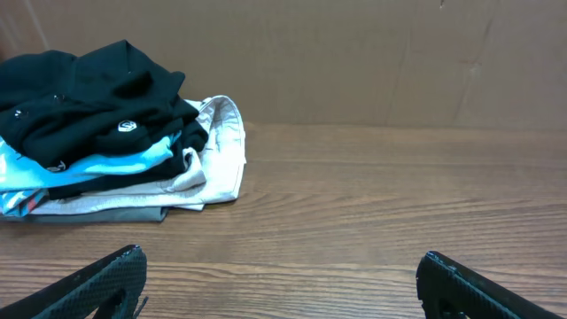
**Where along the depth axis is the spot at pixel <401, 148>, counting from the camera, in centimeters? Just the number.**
53.1

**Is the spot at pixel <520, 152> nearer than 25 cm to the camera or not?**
No.

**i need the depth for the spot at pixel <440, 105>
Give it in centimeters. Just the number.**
59.4

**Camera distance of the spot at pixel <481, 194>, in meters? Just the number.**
0.415

